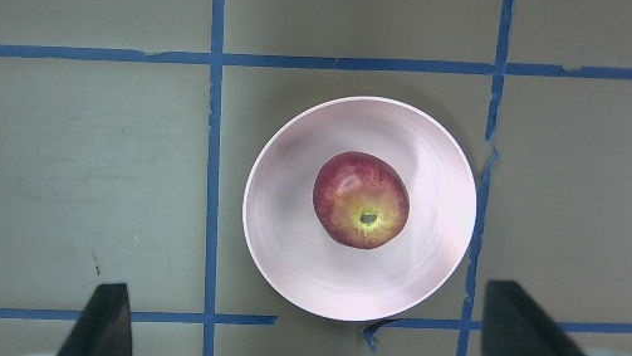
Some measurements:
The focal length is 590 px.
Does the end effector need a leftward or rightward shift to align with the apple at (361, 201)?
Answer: Right.
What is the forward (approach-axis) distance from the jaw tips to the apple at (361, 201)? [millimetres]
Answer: ~274 mm.
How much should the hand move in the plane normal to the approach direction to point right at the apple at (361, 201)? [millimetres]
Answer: 55 mm right; 54 mm down.
